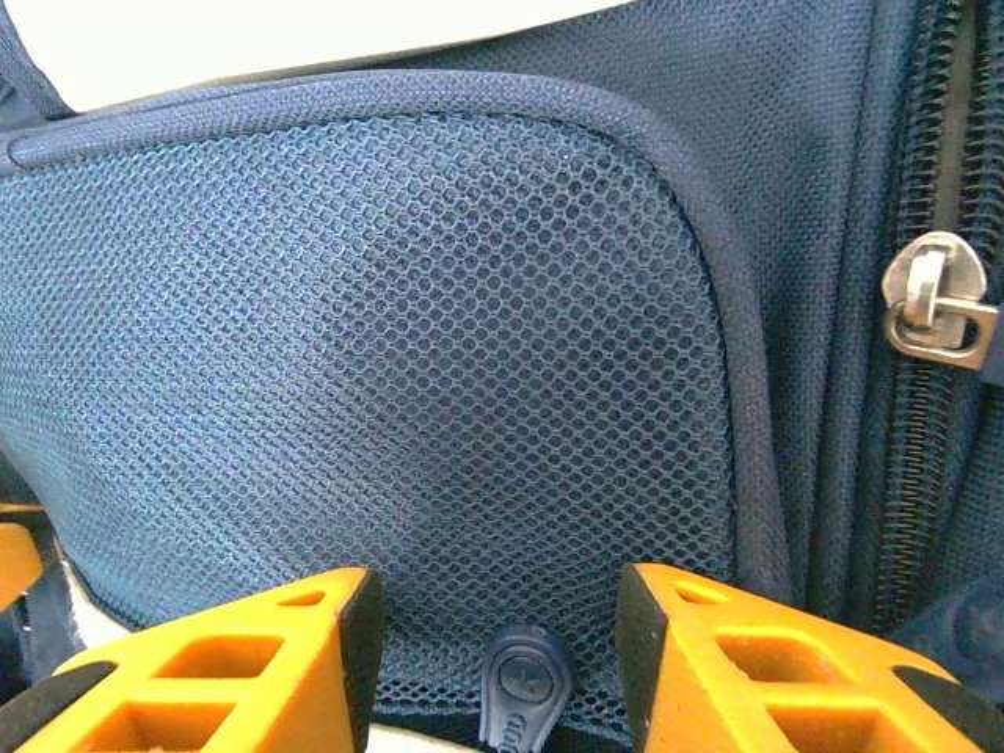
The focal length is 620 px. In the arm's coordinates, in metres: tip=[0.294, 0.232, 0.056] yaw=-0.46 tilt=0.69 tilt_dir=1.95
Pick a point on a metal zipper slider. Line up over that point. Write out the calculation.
Metal zipper slider: pixel (934, 300)
Where the gripper would land: (506, 593)
Gap right in the image ≈ 0.056 m
Gap up in the image ≈ 0.045 m
Image right, in the arm's axes = (cos(yaw), sin(yaw)) = (cos(-0.46), sin(-0.46)) = (0.896, -0.444)
Image up, in the arm's axes = (-sin(yaw), cos(yaw)) = (0.444, 0.896)
Move = gap right · image right + gap up · image up = 0.056 · (0.896, -0.444) + 0.045 · (0.444, 0.896) = (0.070, 0.015) m
Target = tip + move = (0.294, 0.232) + (0.070, 0.015) = (0.364, 0.247) m
Distance to move = √(0.070² + 0.015²) = 0.072 m
Lined up before the move (within 0.02 m)? 0.072 ≥ 0.02, so no
